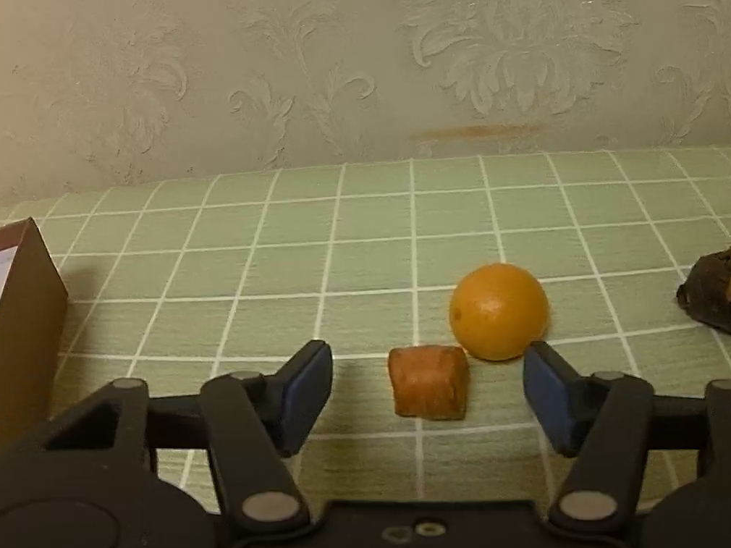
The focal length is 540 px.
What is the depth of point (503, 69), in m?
0.303
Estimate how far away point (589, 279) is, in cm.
21.5
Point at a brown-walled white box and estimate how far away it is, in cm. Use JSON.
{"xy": [22, 312], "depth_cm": 16.1}
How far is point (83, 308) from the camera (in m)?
0.211
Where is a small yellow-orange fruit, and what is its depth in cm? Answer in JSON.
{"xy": [500, 309], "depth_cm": 17.0}
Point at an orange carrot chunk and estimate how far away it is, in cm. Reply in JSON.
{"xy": [428, 381], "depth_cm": 15.3}
